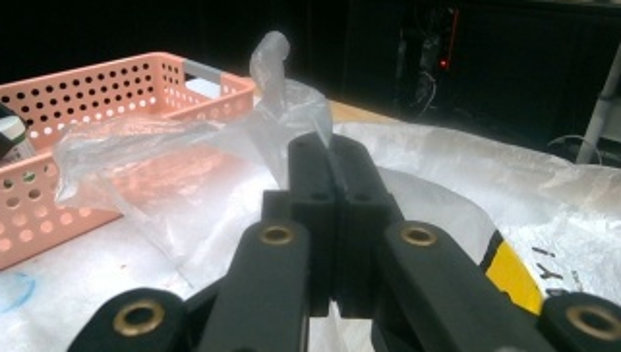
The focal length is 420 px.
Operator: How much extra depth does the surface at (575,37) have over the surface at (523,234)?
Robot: 112 cm
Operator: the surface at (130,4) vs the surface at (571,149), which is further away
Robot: the surface at (571,149)
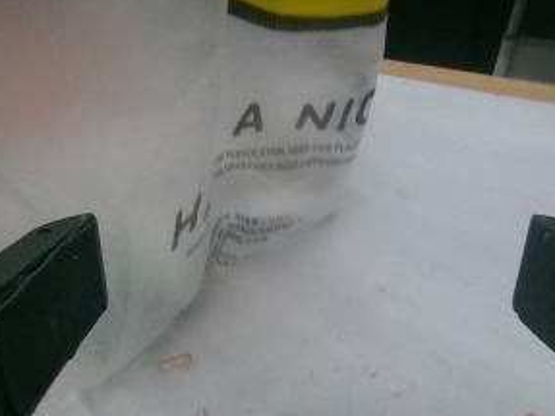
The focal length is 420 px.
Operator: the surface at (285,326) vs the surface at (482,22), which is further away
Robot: the surface at (482,22)
